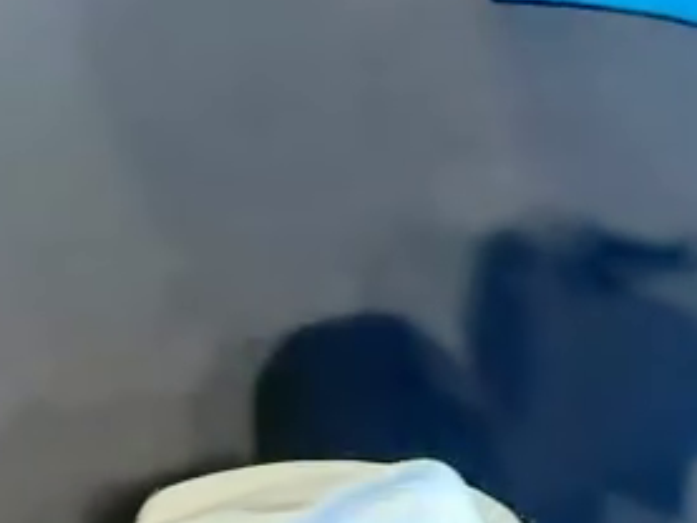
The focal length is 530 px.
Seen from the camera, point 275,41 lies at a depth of 20.8 cm.
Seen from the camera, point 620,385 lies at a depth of 17.6 cm.
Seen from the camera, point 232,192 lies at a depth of 18.8 cm.
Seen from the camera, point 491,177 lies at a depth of 19.6 cm.
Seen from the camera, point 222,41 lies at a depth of 20.7 cm.
